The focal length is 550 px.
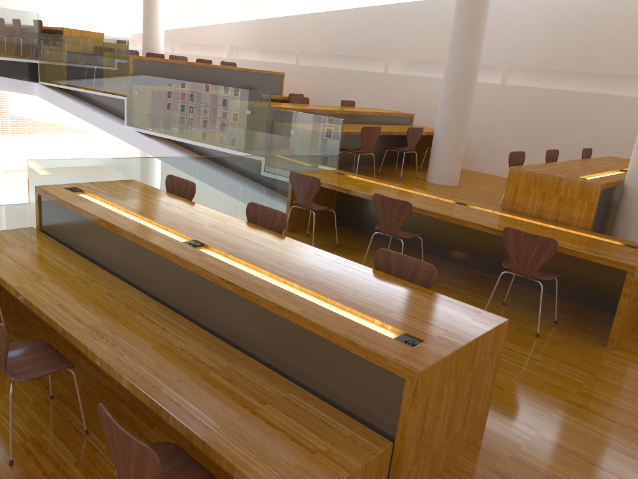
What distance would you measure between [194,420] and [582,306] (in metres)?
3.59

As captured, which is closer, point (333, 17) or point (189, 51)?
point (333, 17)

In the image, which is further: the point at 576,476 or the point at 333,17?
the point at 333,17

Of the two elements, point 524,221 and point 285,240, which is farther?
point 524,221

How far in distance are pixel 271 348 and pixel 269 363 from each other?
0.25 ft

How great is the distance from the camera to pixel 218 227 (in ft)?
11.1

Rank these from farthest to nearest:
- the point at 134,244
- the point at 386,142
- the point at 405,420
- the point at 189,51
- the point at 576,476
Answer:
the point at 189,51 → the point at 386,142 → the point at 134,244 → the point at 576,476 → the point at 405,420

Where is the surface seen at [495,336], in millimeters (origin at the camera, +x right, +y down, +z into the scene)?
(767, 421, 2400)

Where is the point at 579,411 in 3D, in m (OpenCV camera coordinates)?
(1.39, 0.92, 2.94)

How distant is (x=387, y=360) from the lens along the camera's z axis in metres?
2.00

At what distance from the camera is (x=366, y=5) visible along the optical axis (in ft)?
32.9

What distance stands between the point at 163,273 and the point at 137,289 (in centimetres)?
28

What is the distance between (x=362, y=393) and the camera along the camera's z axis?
6.96 feet

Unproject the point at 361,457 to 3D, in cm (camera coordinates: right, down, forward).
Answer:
(15, 76, 193)

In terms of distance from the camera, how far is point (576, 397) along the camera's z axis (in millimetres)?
3077

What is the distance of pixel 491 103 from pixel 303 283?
22.9 ft

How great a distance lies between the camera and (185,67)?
8.83 metres

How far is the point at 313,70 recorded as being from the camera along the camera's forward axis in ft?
35.8

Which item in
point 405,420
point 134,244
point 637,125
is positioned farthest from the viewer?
point 637,125

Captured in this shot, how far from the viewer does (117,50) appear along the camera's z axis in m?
8.17

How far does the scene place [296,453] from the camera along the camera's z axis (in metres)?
1.92

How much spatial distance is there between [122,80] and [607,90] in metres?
6.97

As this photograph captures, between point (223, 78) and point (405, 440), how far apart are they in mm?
8423
